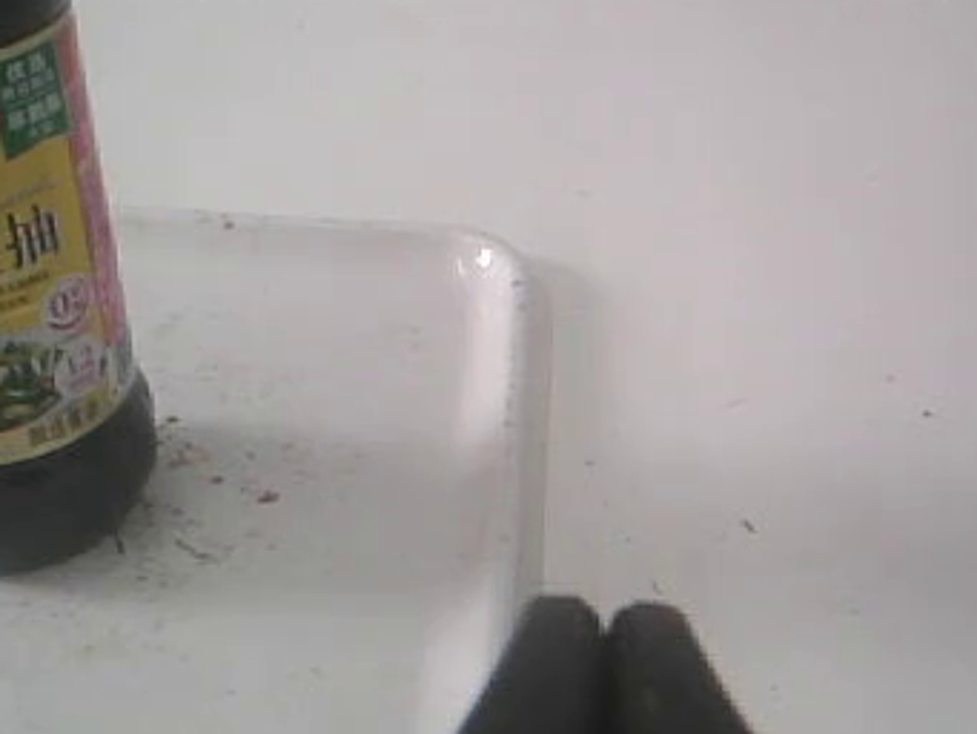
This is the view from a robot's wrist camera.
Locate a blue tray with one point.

I can't tell, because I don't see any blue tray.

Is the tray at pixel (350, 537) still farther away than 50cm along the line the tool tip is pointing? (yes/no)

no

